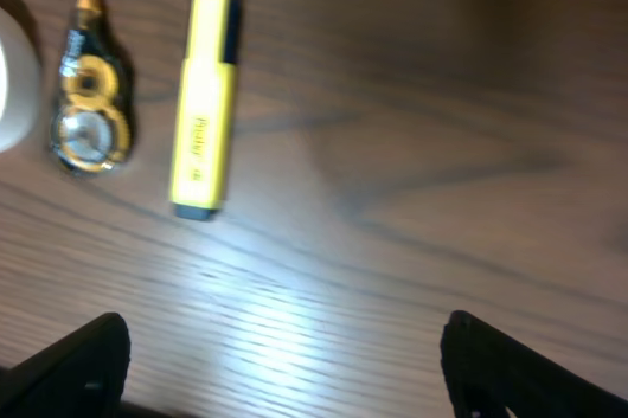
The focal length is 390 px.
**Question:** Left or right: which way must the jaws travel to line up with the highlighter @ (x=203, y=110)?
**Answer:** left

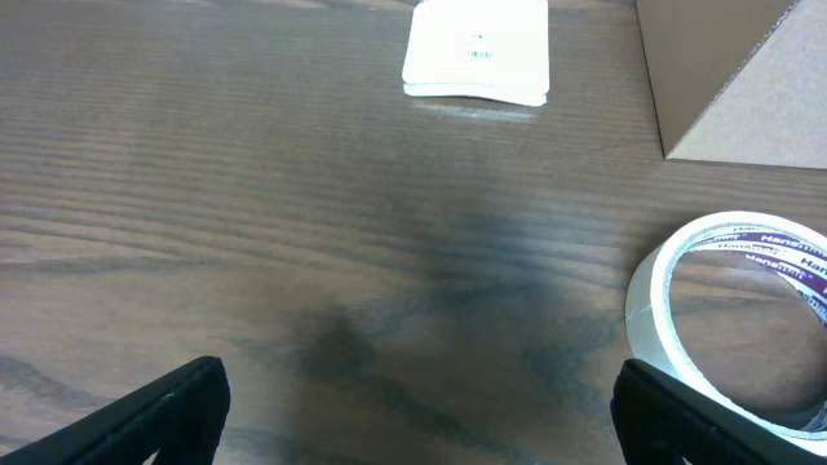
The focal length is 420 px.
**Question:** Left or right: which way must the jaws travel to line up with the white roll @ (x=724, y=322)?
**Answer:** right

